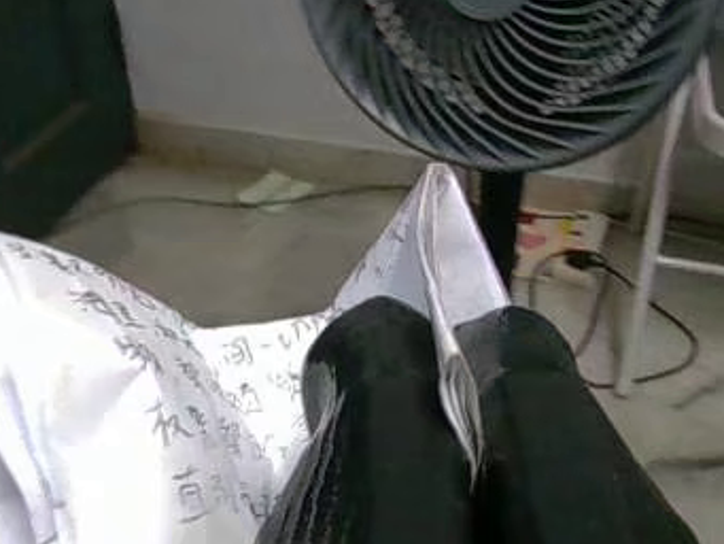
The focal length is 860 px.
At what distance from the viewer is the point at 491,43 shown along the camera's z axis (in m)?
0.525

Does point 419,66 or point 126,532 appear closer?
point 126,532

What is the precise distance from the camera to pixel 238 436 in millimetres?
102

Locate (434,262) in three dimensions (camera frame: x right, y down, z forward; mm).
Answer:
(8, -1, 102)

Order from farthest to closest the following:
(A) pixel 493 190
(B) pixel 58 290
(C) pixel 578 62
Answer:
(A) pixel 493 190
(C) pixel 578 62
(B) pixel 58 290

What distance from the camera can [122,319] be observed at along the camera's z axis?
3.67 inches

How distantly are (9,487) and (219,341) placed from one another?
0.153 ft

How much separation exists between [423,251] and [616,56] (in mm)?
440

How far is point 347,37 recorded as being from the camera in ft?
1.850

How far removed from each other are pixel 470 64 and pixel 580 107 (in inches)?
2.85

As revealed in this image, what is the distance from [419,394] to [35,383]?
37mm

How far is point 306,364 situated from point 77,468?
0.97 inches

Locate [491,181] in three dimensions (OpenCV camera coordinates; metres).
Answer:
(0.103, -0.071, 0.701)

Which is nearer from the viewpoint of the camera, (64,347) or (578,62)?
(64,347)

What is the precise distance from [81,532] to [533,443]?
1.62 inches

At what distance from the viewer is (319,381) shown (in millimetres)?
86

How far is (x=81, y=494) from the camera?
7.9 cm

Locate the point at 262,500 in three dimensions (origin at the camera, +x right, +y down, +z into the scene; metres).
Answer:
(-0.011, 0.025, 0.095)

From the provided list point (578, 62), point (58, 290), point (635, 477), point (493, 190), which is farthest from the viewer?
point (493, 190)

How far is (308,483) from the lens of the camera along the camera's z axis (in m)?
0.068

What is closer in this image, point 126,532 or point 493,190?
point 126,532

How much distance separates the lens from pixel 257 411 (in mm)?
119

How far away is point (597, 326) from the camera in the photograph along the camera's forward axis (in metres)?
1.214
